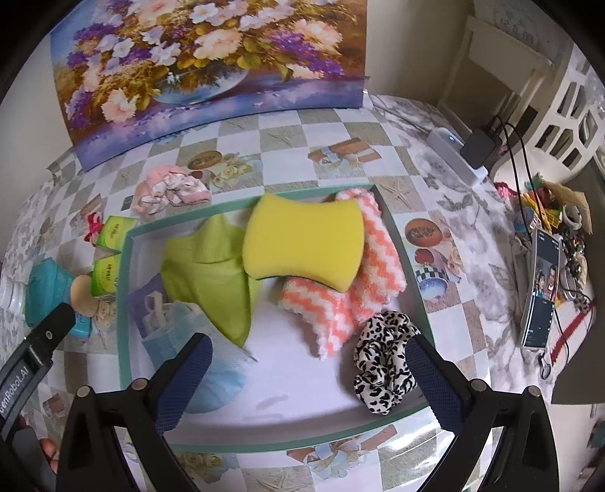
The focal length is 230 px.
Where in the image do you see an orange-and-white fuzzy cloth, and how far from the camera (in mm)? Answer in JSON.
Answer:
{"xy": [352, 299], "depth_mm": 199}

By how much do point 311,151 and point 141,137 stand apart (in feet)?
1.061

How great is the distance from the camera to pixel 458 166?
292mm

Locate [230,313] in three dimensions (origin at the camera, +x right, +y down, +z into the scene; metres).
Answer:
(-0.068, 0.041, 0.196)

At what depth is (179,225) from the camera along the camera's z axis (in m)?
0.228

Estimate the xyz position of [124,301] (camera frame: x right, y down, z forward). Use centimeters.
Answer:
(-19.4, 3.7, 19.0)

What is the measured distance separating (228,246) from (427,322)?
0.202 meters

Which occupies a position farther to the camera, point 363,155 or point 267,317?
point 363,155

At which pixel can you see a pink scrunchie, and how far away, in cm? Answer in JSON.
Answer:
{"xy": [170, 189], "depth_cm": 23.3}

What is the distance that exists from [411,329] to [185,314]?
0.188 metres

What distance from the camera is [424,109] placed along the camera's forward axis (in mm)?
377

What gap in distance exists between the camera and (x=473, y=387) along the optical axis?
0.194ft

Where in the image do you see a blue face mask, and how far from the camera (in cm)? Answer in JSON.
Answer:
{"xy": [222, 377], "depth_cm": 15.9}

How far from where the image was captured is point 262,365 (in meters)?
0.194

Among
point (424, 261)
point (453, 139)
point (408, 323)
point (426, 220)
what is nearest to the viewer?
point (408, 323)

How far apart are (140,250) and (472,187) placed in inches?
19.31

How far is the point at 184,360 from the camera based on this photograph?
0.078 m

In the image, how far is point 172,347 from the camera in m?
0.143

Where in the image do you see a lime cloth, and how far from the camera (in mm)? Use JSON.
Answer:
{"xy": [204, 273], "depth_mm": 188}

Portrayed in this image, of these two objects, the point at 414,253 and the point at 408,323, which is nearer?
the point at 408,323

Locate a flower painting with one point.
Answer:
(212, 64)

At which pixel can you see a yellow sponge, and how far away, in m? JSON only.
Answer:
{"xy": [303, 246], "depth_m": 0.181}

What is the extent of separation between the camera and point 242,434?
16.7 cm
